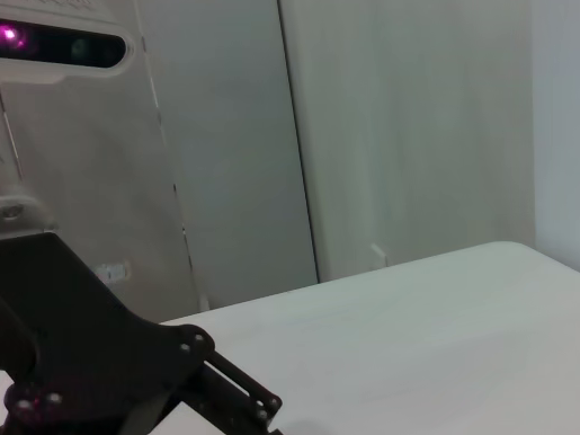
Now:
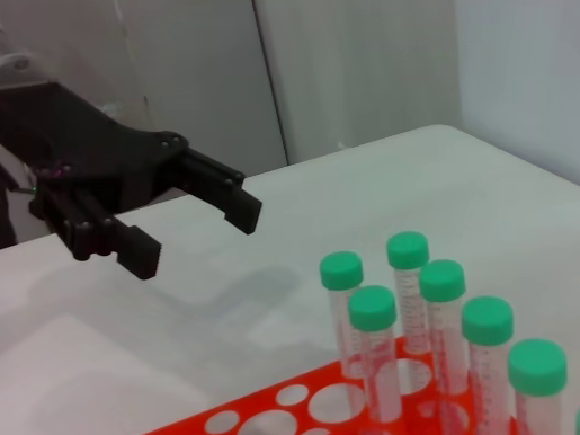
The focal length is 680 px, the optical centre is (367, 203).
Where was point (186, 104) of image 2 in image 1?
[218, 194]
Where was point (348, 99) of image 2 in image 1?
[391, 200]
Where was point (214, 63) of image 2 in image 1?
[251, 154]
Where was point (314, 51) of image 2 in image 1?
[357, 148]
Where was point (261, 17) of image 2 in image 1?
[303, 111]
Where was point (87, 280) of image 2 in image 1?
hidden
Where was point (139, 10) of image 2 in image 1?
[180, 98]
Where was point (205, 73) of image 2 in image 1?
[241, 164]
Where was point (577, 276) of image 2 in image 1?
out of view
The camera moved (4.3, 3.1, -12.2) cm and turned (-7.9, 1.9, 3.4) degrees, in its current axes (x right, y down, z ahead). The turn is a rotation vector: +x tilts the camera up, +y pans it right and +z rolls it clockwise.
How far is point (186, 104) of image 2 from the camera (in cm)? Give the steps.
Same point in image 1: (218, 194)
Lens distortion: small
Without the rotation = (218, 194) rotated by (7.9, -1.9, -3.4) degrees = (189, 109)
Disparity in y = 109 - 104 = 5 px, too small to triangulate
Depth ≈ 226.8 cm
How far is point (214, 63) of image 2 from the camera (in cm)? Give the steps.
Same point in image 1: (251, 154)
Lens distortion: small
Without the rotation = (251, 154) rotated by (7.9, -1.9, -3.4) degrees = (220, 66)
Disparity in x = 220 - 214 = 6 px, too small to triangulate
Depth ≈ 222.2 cm
